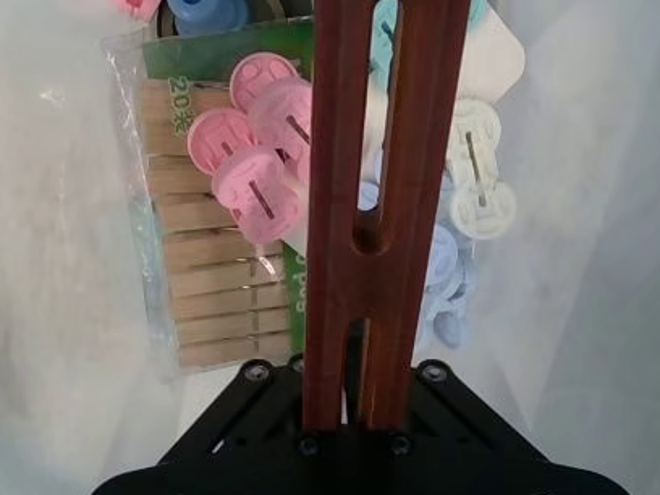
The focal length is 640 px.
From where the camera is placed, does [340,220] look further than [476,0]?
No

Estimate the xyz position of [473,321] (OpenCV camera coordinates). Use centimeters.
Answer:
(6.8, 3.5, 30.8)

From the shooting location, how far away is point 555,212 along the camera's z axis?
0.931 ft

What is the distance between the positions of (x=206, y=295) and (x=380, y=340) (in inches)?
6.04

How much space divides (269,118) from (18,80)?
9.0 cm

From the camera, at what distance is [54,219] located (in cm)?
24.6

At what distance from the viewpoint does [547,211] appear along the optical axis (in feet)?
0.928

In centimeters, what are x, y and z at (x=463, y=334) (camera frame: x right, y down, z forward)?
(6.0, 3.9, 29.3)

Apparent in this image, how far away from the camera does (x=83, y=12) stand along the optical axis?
0.208 meters

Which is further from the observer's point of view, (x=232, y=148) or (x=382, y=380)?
(x=232, y=148)

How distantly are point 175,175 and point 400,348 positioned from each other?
0.142 m

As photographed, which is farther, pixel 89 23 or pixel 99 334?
pixel 99 334

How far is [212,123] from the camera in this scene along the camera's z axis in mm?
218

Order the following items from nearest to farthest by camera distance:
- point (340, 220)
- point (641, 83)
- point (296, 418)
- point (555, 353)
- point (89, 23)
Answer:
point (340, 220)
point (296, 418)
point (89, 23)
point (641, 83)
point (555, 353)

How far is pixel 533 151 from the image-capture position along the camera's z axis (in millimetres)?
266

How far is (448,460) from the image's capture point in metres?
0.122

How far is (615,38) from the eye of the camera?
0.805 ft

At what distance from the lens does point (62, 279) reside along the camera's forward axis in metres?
0.260

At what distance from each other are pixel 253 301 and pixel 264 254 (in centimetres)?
2.5

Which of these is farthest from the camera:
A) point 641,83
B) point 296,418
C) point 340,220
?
point 641,83

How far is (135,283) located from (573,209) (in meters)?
0.194

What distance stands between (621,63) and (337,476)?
0.683 ft

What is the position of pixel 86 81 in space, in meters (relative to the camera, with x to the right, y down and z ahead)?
(-0.087, -0.059, 0.221)
